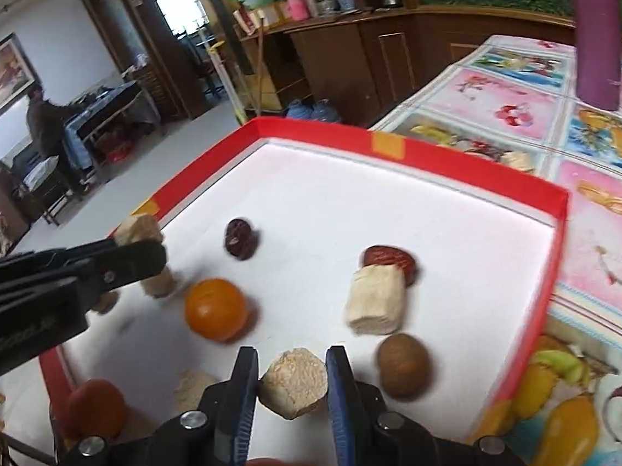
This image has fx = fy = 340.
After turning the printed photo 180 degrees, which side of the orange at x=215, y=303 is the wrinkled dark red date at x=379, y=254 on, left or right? left
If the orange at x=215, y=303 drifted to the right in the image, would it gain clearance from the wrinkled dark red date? no
